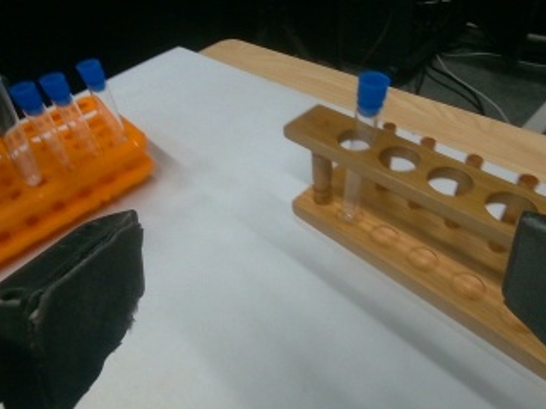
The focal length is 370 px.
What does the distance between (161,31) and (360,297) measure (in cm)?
120.5

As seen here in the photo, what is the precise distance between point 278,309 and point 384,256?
0.257ft

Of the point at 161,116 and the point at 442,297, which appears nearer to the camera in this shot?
the point at 442,297

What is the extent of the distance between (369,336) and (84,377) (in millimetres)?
188

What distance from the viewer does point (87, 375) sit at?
6.8 cm

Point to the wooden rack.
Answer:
(435,212)

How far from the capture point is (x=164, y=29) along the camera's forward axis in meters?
1.202

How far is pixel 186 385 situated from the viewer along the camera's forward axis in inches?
8.56

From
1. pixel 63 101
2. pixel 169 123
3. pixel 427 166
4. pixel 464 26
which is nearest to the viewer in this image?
pixel 427 166

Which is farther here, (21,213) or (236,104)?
(236,104)

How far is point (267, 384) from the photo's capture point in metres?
0.212

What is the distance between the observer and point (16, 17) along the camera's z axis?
0.817m

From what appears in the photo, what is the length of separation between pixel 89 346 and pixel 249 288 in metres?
0.194

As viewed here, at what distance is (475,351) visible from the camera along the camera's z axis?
0.683 ft

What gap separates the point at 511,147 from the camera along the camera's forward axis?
355 mm

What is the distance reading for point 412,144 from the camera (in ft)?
0.694

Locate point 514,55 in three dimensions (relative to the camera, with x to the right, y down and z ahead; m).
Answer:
(0.910, -0.563, 1.358)

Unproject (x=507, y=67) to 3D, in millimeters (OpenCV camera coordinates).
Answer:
(1052, -616, 1617)
